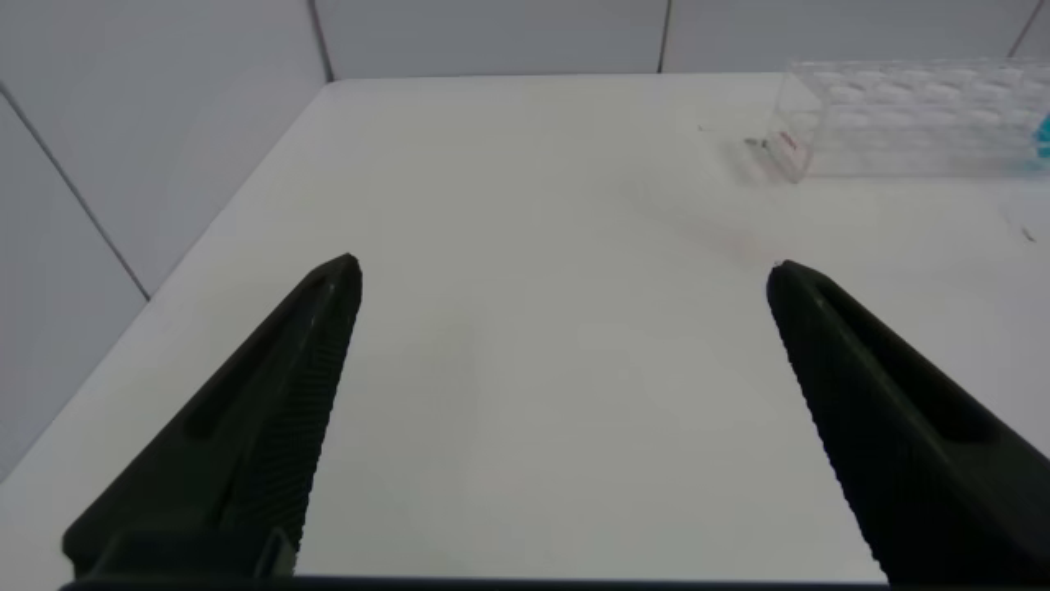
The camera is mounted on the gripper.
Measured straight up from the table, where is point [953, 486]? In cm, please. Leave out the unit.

17.2

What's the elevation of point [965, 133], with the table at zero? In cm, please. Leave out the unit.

3.2

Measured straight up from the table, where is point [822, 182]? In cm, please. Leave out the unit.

0.0

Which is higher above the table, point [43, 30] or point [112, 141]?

point [43, 30]

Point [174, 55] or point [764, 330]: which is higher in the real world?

point [174, 55]

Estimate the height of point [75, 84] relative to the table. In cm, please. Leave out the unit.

12.9

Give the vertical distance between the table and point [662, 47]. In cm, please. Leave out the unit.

2.6

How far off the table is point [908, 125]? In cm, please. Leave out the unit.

3.9

